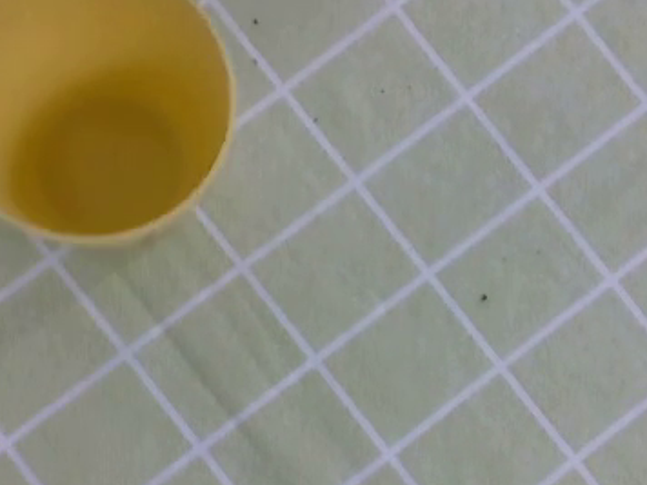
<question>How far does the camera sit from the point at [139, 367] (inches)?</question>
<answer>14.1 in</answer>
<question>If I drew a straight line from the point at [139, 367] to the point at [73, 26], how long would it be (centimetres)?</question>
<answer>11.0 cm</answer>
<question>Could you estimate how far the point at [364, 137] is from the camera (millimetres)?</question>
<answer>376 mm</answer>
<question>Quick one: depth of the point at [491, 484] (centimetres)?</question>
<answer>35.9 cm</answer>
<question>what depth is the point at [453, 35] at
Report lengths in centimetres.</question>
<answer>38.5 cm</answer>
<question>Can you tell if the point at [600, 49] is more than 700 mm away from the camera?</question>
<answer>no</answer>
